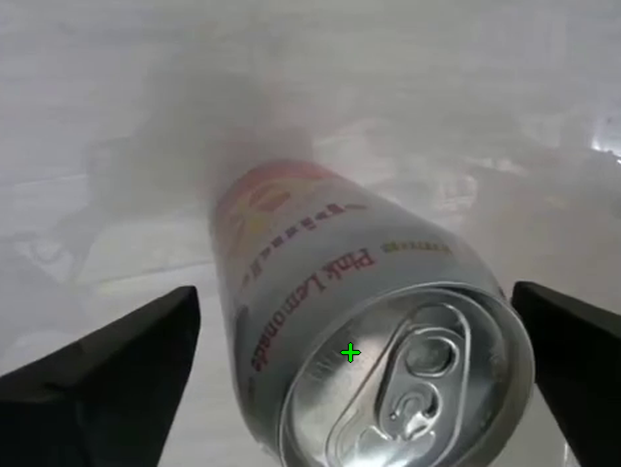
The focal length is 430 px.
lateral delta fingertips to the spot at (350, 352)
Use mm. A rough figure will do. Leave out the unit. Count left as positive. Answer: +3
